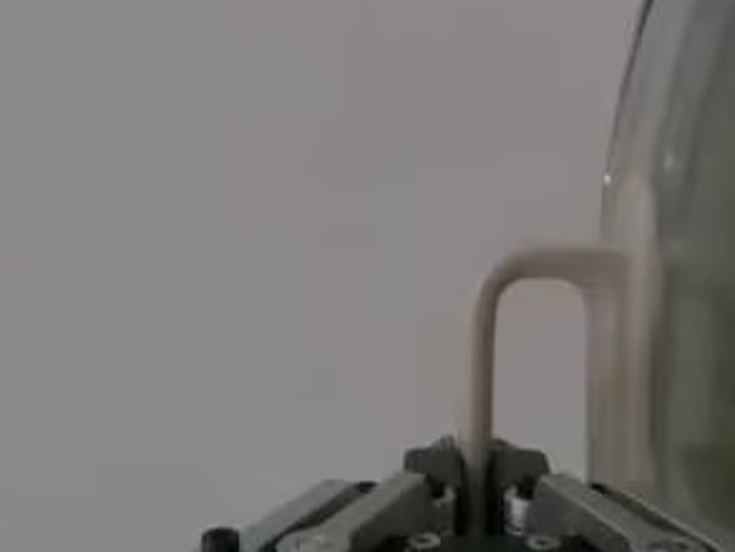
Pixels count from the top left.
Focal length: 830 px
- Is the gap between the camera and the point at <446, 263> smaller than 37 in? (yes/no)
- yes
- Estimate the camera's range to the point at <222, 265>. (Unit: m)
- From the viewpoint of this photo, the point at <222, 265> is 0.475 m away.
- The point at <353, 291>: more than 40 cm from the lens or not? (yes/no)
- yes
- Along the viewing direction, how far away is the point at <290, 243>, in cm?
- The estimated depth of the point at <290, 243> from the camera is 47.6 cm.
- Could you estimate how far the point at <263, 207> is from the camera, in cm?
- The camera sees the point at <263, 207> at a depth of 47.8 cm.
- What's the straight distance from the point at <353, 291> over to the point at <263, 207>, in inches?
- In the real scene, the point at <353, 291> and the point at <263, 207> are separated by 2.8 in, point to point.
